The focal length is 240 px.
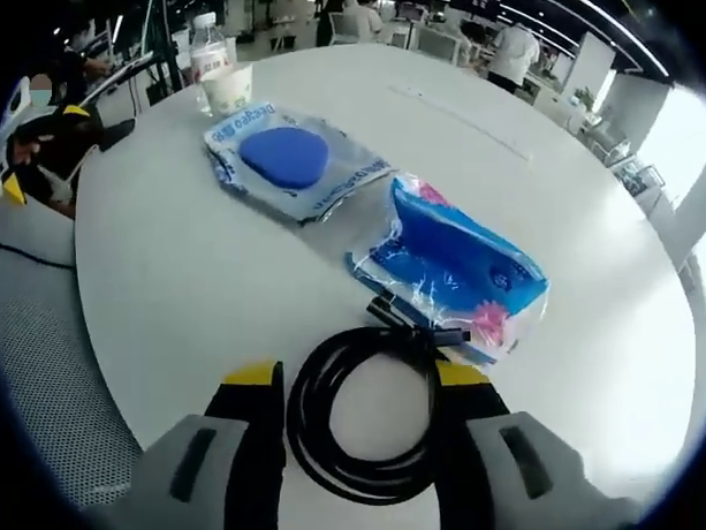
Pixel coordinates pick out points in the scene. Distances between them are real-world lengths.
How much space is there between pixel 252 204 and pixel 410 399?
7.59 inches

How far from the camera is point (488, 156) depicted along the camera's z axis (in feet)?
0.92

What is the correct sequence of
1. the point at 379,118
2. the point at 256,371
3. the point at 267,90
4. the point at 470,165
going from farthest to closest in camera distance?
the point at 267,90, the point at 379,118, the point at 470,165, the point at 256,371

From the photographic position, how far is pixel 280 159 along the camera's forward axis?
211 mm

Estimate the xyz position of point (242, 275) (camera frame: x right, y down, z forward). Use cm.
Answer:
(-7.9, 0.8, 16.1)

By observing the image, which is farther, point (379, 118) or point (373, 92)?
point (373, 92)

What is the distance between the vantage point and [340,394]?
127mm

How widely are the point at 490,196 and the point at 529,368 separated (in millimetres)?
183

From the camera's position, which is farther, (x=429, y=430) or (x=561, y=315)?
(x=561, y=315)

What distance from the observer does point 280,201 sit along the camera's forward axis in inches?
7.39

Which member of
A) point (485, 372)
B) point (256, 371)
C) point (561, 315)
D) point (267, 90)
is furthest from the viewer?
point (267, 90)

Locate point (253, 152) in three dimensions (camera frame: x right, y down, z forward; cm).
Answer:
(-10.2, -11.5, 21.7)

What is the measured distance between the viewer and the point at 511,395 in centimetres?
12.8

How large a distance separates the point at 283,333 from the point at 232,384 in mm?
58

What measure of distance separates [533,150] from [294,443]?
0.54 meters

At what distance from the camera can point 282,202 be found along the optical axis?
0.615 ft

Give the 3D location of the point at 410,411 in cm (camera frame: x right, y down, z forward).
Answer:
(3.4, 8.8, 12.4)

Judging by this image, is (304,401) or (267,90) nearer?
(304,401)

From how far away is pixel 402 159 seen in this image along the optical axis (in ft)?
0.81

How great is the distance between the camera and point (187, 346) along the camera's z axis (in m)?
0.13

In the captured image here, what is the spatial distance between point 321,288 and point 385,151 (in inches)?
7.02

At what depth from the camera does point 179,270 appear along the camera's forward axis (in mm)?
157

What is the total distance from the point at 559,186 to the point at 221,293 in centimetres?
47.5
